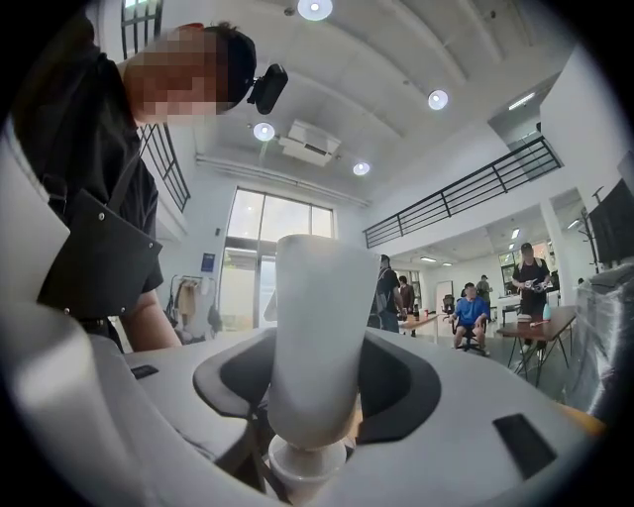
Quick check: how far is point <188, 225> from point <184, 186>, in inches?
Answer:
Around 49.3 in.
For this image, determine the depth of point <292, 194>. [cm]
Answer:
Roughly 627.1 cm.
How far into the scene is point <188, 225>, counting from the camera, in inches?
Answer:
155.6 in from the camera.
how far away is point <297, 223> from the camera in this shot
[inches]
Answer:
Estimated at 251.5 in.
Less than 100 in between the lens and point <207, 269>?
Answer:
nope
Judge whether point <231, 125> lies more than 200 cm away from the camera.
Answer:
yep
